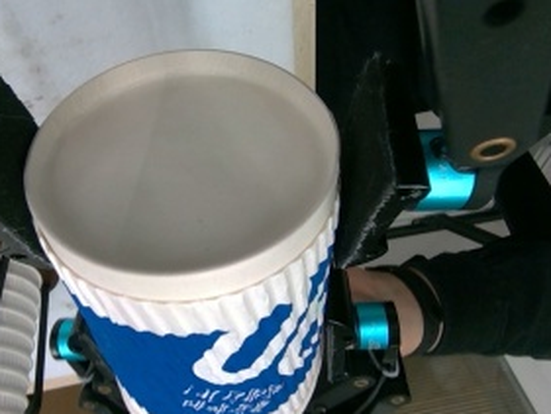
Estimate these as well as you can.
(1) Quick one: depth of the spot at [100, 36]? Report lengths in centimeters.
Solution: 22.0
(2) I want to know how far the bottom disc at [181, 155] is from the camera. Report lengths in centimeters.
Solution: 7.9
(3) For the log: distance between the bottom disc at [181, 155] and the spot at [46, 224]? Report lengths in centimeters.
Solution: 2.7
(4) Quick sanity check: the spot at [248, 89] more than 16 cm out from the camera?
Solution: Nope
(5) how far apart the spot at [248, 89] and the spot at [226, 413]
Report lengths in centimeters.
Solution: 7.1
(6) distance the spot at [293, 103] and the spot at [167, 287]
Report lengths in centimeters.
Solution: 4.4
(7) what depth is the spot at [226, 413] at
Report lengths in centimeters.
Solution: 9.4
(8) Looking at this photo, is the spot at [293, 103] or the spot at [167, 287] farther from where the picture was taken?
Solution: spot at [293, 103]
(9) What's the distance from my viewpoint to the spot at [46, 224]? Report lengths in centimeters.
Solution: 7.0
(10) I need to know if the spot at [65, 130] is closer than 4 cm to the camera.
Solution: Nope
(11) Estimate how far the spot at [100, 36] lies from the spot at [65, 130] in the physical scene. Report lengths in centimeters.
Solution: 16.4
